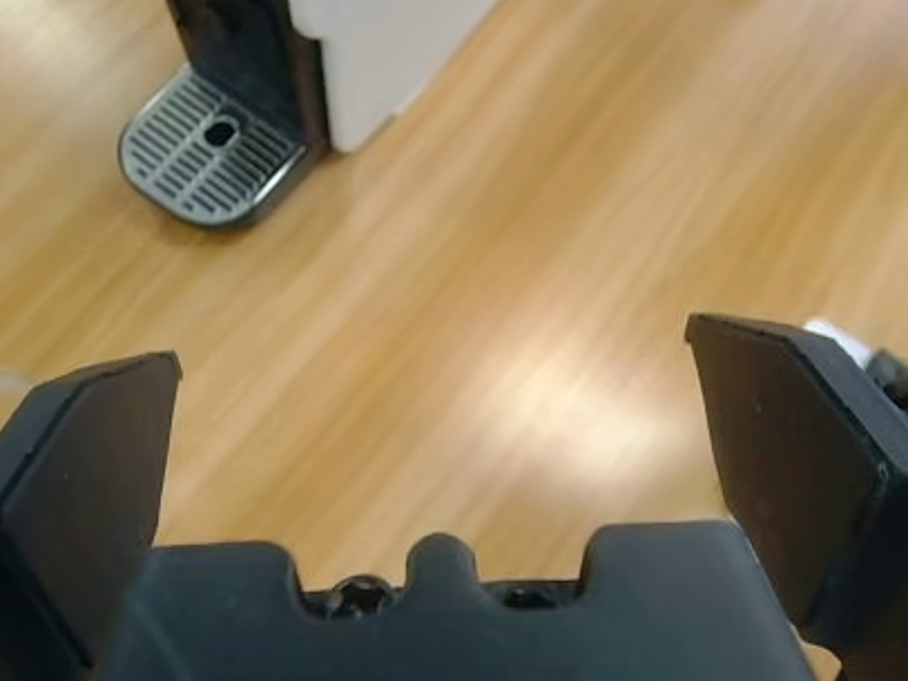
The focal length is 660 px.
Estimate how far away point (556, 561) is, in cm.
34.3
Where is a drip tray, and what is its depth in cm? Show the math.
Position in the image: (201, 155)
Edges: (139, 112), (271, 200)
Size in the image = √((271 − 139)² + (200 − 112)²) = 159 px
Real size ≈ 8.4 cm
Depth = focal length × real size / size in the image = 660 × 8.4 / 159 = 34.9 cm
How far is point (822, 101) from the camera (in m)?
0.426
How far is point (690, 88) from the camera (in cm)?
41.8
